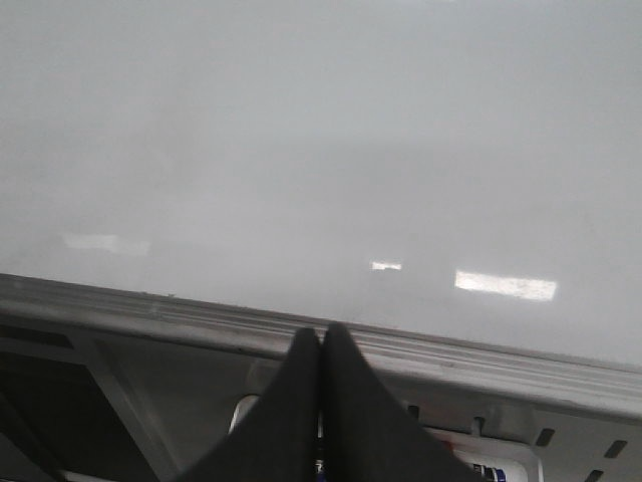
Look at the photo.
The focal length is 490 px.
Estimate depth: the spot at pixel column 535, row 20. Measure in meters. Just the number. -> 0.192
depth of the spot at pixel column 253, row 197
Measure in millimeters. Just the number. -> 217
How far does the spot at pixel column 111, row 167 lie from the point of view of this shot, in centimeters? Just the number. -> 23.3
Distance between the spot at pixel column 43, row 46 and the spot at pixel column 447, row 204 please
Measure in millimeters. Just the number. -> 207
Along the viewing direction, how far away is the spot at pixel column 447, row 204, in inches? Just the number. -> 7.9
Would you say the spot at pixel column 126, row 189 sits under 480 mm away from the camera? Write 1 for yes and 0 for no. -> 1
